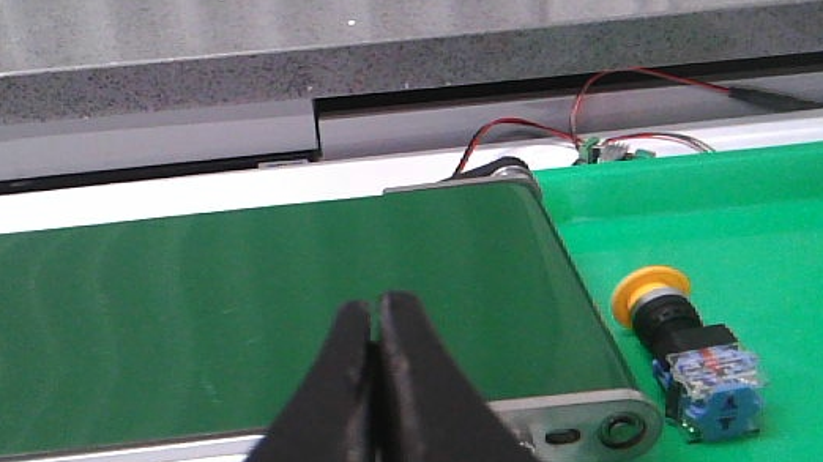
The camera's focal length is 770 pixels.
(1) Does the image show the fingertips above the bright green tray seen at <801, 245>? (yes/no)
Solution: No
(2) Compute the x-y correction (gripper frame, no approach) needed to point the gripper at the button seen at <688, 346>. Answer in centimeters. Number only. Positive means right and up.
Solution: 12.9, -11.9
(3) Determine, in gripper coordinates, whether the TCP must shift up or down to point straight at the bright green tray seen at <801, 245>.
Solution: down
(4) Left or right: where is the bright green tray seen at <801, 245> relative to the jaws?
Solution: right
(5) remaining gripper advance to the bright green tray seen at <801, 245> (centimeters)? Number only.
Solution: 27.4
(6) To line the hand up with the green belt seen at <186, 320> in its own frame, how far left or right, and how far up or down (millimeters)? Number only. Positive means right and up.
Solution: -76, -103
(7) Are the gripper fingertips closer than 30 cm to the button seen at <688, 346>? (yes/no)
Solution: Yes
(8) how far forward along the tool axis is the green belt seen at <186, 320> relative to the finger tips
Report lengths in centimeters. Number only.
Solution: 16.8
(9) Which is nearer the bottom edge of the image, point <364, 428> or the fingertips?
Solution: Point <364, 428>
